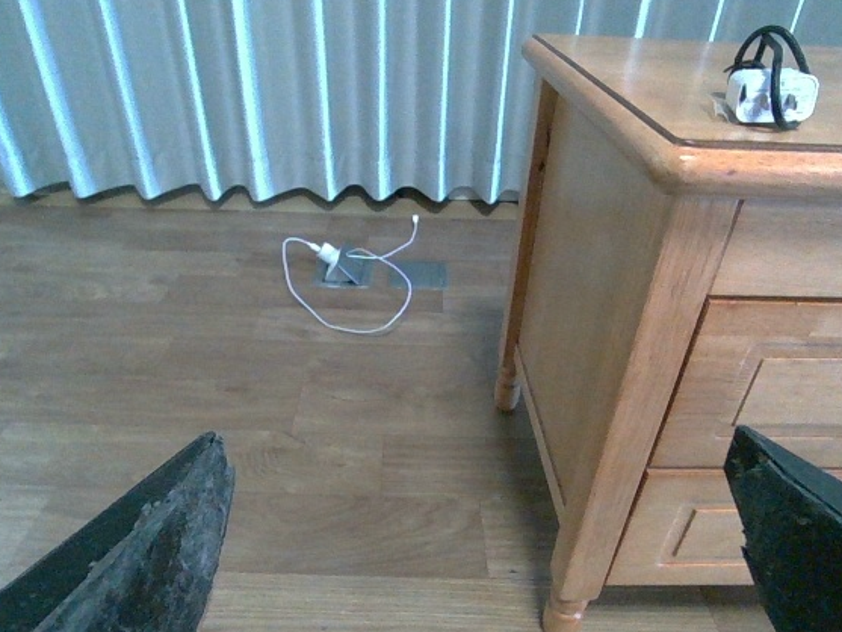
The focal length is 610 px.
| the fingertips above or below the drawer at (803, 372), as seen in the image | below |
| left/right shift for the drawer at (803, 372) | right 10.1 inches |
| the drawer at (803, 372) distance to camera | 15.9 inches |
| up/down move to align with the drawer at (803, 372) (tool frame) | down 6.0 inches |
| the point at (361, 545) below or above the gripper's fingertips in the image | below |
